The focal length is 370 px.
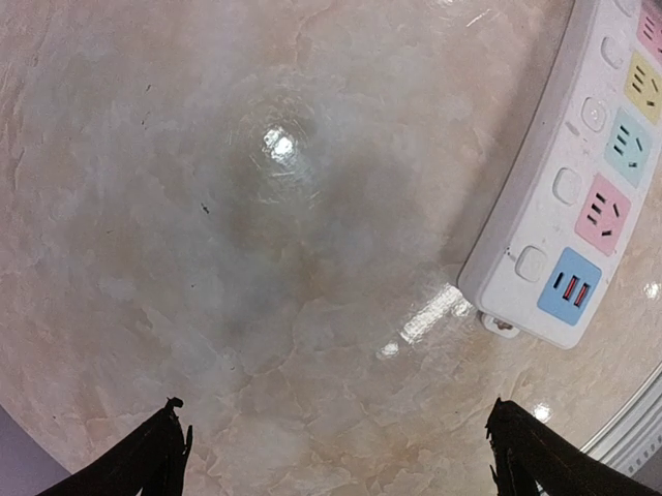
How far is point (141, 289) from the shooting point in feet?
0.61

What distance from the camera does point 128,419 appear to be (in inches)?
8.02

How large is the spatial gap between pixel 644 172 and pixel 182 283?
10.39 inches

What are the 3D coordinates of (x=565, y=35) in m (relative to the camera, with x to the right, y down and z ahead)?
(0.135, -0.123, 0.156)

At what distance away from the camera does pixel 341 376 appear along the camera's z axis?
0.20 meters

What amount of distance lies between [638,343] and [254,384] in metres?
0.28

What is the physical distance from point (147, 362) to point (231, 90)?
0.16 metres

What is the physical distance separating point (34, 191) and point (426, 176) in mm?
230

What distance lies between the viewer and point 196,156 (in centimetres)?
17.1

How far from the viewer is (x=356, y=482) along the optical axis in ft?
0.71

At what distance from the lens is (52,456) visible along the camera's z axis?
0.21m

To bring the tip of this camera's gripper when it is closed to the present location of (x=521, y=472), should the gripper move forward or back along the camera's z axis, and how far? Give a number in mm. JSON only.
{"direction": "back", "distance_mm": 17}

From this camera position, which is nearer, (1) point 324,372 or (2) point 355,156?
(2) point 355,156

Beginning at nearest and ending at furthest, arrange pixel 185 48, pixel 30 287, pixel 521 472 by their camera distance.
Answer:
pixel 521 472
pixel 185 48
pixel 30 287

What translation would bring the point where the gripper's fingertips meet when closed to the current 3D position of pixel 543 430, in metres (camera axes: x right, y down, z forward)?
(0.050, -0.006, -0.023)

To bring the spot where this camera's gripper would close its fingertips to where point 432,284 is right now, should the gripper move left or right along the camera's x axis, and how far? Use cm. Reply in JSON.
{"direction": "right", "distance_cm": 5.2}

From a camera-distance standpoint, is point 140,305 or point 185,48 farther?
point 140,305

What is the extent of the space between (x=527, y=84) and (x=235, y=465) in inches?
11.70

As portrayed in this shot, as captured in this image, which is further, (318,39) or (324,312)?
(324,312)

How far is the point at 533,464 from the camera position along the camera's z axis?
67 mm

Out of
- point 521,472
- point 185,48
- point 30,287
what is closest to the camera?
point 521,472

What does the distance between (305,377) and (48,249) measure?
17.7 cm

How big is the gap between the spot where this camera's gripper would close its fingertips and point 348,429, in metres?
0.13

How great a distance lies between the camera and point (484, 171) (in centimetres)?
17.7

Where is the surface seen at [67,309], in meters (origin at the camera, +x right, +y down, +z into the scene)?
(-0.167, 0.038, 0.186)

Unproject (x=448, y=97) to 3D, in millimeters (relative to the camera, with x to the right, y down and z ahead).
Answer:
(59, -77, 168)

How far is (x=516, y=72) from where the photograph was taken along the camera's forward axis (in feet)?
0.54
